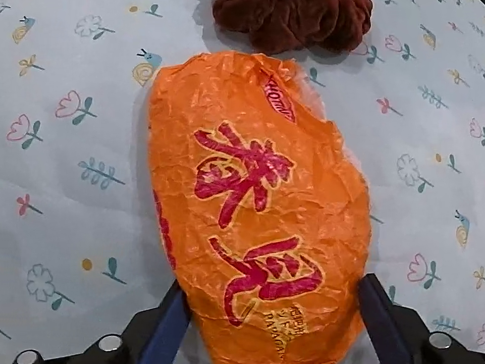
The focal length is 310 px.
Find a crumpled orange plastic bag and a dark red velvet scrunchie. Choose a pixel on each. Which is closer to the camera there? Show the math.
Crumpled orange plastic bag: at (260, 223), depth ≈ 9.9 cm
Dark red velvet scrunchie: at (290, 4), depth ≈ 13.3 cm
Comparison: 9.9 < 13.3
Closer: crumpled orange plastic bag
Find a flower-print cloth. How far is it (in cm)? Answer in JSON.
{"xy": [19, 172], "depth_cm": 11.1}
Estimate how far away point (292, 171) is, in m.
0.105
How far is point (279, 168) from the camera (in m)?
0.104
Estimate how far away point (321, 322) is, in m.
0.098
